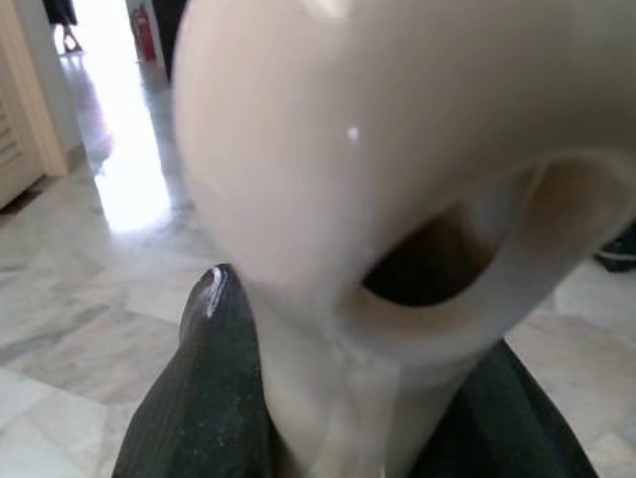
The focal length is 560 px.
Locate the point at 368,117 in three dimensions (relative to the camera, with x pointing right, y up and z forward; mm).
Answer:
(5, 11, 52)

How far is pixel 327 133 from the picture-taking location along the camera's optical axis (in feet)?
0.174

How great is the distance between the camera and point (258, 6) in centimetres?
5.3

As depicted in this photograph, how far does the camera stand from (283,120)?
5.4cm

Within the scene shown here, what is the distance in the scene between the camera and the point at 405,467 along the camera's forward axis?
0.223 feet

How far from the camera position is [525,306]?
0.064m

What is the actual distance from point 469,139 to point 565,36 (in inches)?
0.47

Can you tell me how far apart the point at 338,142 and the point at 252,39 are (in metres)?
0.013

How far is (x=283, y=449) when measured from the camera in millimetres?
66

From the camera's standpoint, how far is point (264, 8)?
0.172ft

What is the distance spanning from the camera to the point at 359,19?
1.92 inches

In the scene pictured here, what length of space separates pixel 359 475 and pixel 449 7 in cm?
5.2

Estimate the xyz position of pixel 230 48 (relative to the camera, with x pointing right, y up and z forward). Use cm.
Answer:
(-0.9, 1.9, 5.6)

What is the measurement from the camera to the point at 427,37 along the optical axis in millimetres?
50

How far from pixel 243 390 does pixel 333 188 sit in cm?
2.5

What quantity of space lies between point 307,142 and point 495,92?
1.8 cm

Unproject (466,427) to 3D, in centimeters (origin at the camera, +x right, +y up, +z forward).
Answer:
(1.7, -2.1, 6.2)
